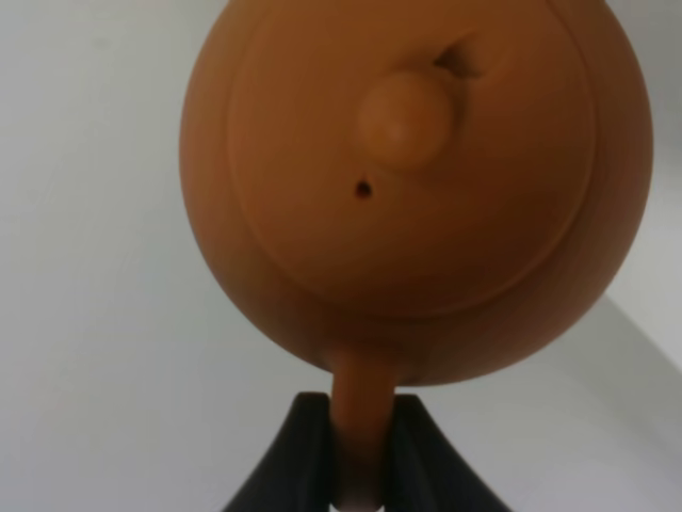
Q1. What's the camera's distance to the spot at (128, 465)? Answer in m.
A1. 0.33 metres

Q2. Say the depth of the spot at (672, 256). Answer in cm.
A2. 23 centimetres

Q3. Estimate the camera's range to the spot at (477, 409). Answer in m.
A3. 0.30 metres

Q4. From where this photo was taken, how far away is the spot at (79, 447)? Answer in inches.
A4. 13 inches

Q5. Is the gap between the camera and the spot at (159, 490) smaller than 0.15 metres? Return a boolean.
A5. false

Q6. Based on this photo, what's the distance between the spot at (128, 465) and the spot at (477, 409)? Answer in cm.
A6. 18 centimetres

